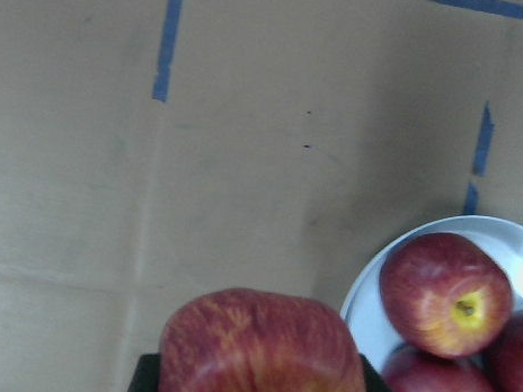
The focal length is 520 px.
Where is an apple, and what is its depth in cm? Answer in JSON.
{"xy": [262, 377], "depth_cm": 12.8}
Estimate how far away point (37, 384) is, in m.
0.37
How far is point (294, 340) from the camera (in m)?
0.13
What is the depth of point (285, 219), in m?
0.37
